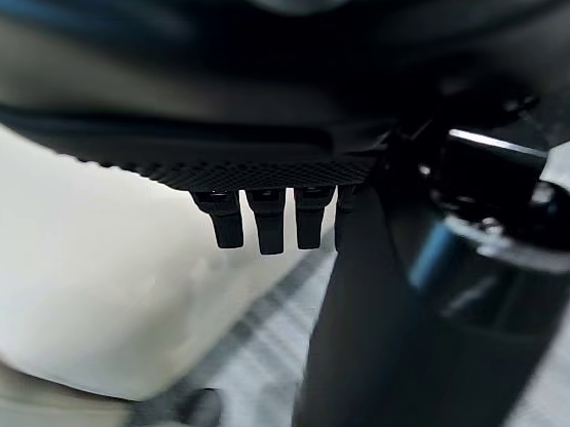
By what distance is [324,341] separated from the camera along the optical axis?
8.0cm

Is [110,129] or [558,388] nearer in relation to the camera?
[110,129]

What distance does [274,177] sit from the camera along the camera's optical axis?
0.289ft

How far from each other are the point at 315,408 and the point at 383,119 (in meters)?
0.075

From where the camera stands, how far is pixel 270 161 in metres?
0.077

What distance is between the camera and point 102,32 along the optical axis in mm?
49

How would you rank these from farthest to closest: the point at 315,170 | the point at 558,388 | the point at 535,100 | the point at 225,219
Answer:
the point at 558,388 > the point at 225,219 > the point at 315,170 > the point at 535,100

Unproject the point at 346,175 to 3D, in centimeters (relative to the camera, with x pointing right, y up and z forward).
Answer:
(1.7, 1.1, 8.4)

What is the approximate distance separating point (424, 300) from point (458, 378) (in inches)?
0.65

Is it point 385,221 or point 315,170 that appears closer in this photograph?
point 385,221

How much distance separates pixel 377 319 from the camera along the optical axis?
0.210 feet

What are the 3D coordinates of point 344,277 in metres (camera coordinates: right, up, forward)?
(0.014, -0.015, 0.073)

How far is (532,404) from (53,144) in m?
0.796

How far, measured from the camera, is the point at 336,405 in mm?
75

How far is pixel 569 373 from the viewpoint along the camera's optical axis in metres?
0.584

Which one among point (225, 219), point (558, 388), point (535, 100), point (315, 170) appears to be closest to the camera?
point (535, 100)

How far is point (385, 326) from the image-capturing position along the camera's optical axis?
6.2 centimetres

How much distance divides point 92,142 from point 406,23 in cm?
6.4

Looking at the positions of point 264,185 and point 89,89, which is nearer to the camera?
point 89,89

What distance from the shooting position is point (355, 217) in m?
0.072

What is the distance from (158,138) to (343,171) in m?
0.045

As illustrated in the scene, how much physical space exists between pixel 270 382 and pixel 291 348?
0.237ft

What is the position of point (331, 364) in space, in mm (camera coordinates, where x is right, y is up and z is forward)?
(12, -38, 77)
